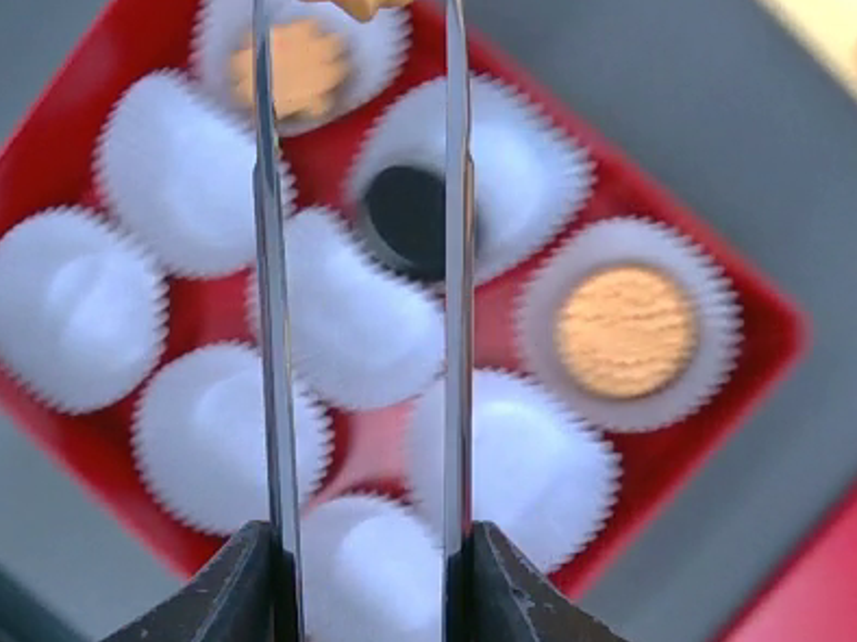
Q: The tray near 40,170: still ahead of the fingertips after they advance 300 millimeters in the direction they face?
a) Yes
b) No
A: b
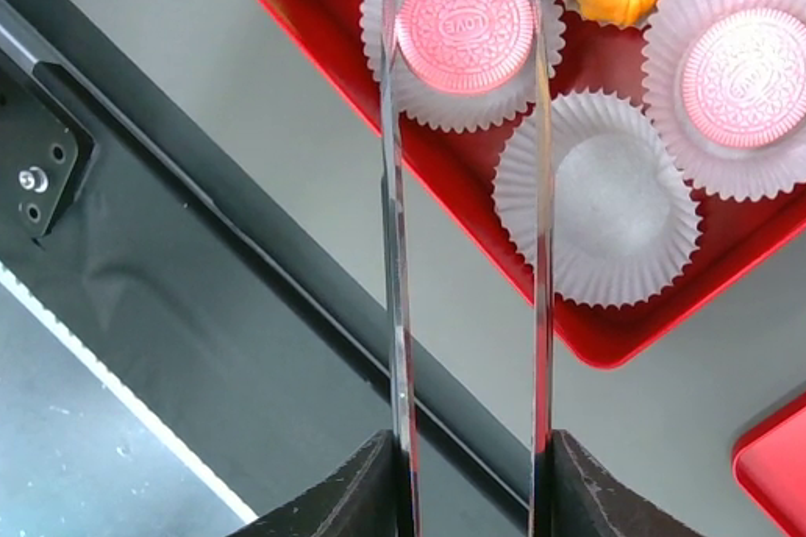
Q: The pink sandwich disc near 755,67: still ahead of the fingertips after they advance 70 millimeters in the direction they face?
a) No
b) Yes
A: b
